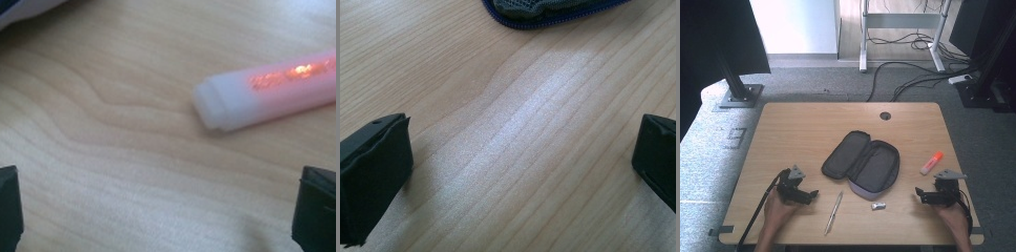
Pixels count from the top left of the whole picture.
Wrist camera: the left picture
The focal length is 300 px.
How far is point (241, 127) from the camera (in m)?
0.134
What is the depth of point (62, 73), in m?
0.150
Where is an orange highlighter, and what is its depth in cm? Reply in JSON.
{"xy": [306, 79], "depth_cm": 12.8}
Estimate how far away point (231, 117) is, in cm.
12.3
